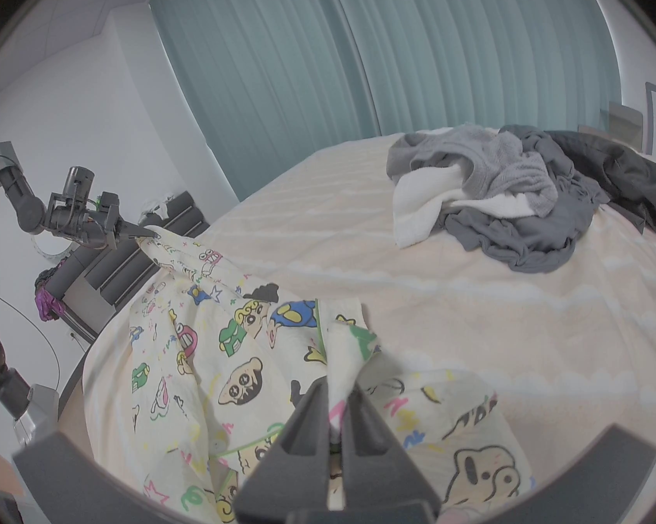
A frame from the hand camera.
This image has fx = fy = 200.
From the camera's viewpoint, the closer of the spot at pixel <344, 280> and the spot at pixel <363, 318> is the spot at pixel <363, 318>.
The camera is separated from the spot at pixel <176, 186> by 159.4 cm.
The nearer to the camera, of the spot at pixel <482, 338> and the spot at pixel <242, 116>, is the spot at pixel <482, 338>.
